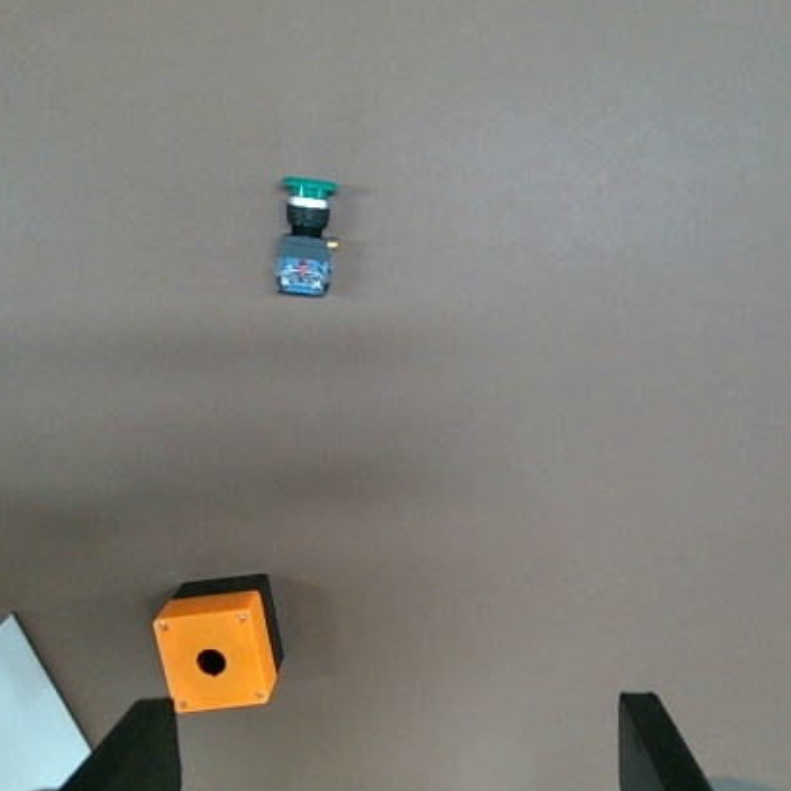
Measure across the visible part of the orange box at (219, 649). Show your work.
Real span ≈ 9.8 cm
Endpoints: (211, 579), (227, 706)
Apparent span = √((227 − 211)² + (706 − 579)²) = 128 px
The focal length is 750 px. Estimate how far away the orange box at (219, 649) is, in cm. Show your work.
Distance from the camera = focal length × real span ÷ apparent span = 750 × 9.8 ÷ 128 = 57.4 cm
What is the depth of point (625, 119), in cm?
52.1
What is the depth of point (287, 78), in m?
0.511
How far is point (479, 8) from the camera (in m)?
0.502
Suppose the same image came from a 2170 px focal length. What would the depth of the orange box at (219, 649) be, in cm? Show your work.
Distance from the camera = focal length × real span ÷ apparent span = 2170 × 9.8 ÷ 128 = 166.1 cm
